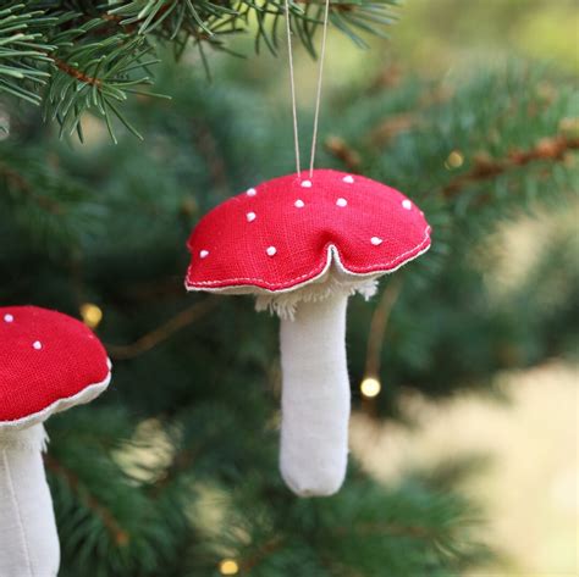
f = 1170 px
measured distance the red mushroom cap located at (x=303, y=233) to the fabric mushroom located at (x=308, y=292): 1in
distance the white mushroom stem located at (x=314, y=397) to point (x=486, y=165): 5in
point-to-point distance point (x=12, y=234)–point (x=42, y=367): 7in
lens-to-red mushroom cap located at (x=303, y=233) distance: 14in
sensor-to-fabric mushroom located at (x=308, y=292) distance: 14in
